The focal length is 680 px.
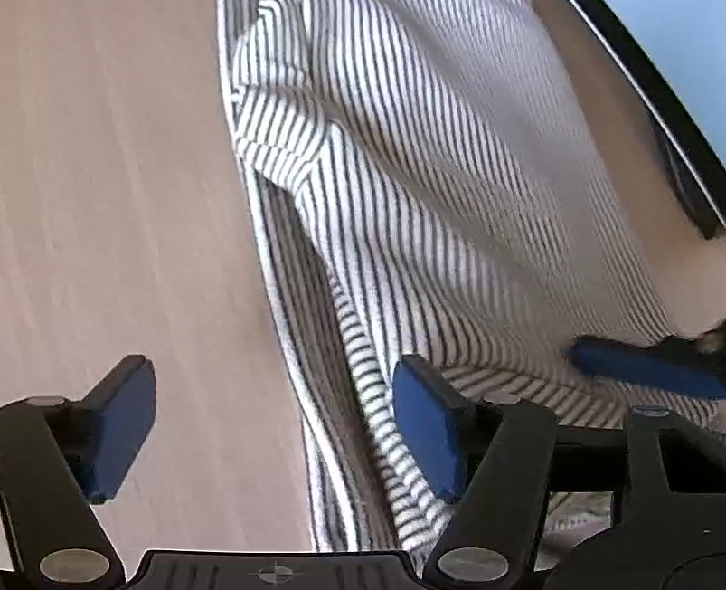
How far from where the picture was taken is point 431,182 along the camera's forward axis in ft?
0.764

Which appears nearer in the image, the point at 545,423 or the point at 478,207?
the point at 545,423

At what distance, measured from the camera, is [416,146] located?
23.7 centimetres

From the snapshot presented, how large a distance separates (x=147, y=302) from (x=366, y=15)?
0.144 meters

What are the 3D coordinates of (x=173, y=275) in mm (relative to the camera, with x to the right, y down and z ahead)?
(-61, -6, 214)

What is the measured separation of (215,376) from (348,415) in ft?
0.139

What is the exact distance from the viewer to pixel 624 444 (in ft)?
0.302

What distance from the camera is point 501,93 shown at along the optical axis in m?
0.284

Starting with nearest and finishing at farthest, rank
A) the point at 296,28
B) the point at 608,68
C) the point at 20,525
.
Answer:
the point at 20,525, the point at 296,28, the point at 608,68

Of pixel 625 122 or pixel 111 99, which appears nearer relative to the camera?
pixel 111 99

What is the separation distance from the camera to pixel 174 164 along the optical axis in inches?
9.27

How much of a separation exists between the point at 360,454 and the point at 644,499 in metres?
0.131

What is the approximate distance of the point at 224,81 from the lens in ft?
0.845

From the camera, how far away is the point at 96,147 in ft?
0.726

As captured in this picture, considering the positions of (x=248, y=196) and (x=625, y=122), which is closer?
(x=248, y=196)

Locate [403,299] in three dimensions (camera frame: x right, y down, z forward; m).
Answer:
(0.011, 0.001, 0.190)

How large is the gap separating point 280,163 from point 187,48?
8.8cm

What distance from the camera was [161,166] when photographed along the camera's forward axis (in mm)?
232

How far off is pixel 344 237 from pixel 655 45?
0.327 meters

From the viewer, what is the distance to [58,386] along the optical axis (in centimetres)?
17.7

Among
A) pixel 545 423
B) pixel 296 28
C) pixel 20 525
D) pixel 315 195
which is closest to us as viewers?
pixel 20 525

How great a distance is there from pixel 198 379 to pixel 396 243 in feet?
0.237

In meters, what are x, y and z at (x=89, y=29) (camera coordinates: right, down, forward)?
(-0.109, -0.106, 0.244)
